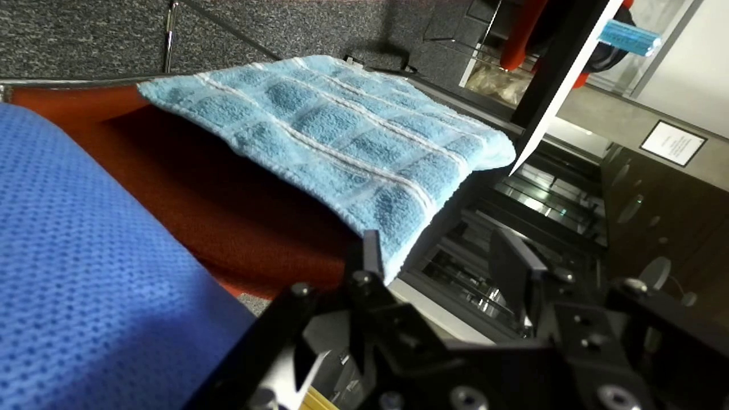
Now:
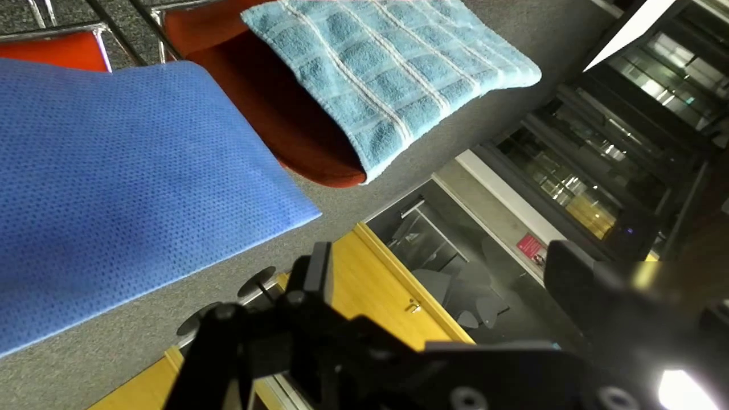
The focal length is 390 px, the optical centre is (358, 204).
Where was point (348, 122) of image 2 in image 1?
[330, 192]
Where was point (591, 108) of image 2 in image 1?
[491, 226]
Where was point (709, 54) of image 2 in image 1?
[564, 175]
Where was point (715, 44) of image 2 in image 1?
[565, 167]
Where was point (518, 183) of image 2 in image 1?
[449, 305]
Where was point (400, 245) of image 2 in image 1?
[344, 397]
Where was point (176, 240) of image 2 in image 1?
out of view
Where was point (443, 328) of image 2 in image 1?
out of view
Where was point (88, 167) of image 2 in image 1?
out of view
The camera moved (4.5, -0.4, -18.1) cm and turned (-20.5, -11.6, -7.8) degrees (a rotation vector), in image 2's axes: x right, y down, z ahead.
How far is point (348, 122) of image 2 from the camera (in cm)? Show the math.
In image 1: (330, 192)
Lens distortion: small
Without the rotation = (330, 192) rotated by (20.5, 11.6, 7.8) degrees = (423, 45)
Parallax in y = 45 − 122 = -77 px
Pixels from centre = 45 − 204 = -159 px
Depth = (focal length × move down − pixels from centre × move ahead) / parallax = (390 × (-0.4) − (-159) × (-18.1)) / (-77) = (-156 − 2877.9) / (-77) = -3033.9 / (-77) = 39.4 cm
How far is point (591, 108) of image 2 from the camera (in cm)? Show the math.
In image 1: (491, 226)
Lens distortion: small
Without the rotation = (491, 226) rotated by (20.5, 11.6, 7.8) degrees = (600, 105)
Parallax in x = 600 − 591 = 9 px, too small to triangulate
Estimated depth ≈ 591.5 cm
